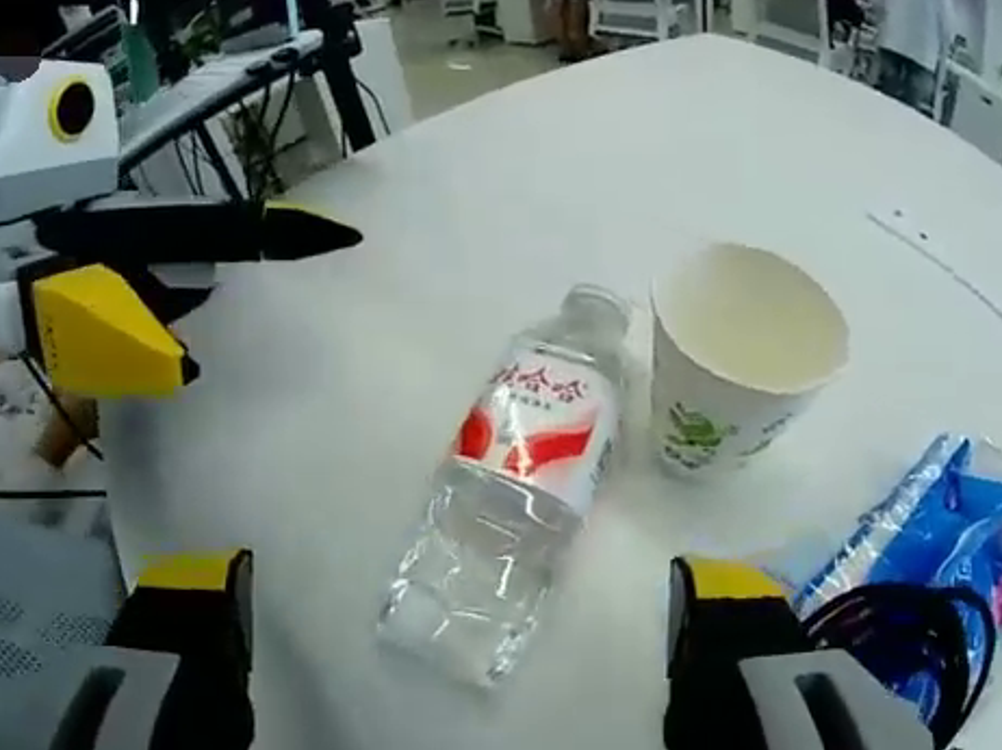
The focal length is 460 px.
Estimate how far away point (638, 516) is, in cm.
16.8
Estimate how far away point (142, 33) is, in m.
0.769
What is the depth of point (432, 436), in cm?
21.3
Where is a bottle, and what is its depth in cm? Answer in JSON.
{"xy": [517, 480], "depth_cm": 13.3}
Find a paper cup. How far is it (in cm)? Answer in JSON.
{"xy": [749, 330], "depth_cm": 12.3}
